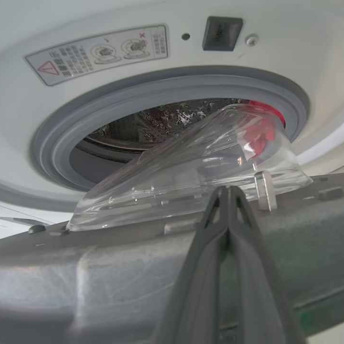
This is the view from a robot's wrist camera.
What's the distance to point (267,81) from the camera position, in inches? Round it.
7 in
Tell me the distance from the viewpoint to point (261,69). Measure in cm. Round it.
16 cm
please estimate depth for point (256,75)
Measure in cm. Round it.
17 cm
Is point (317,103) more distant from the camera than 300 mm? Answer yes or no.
no
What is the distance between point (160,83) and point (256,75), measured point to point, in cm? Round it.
7 cm
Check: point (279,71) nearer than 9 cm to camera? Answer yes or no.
no
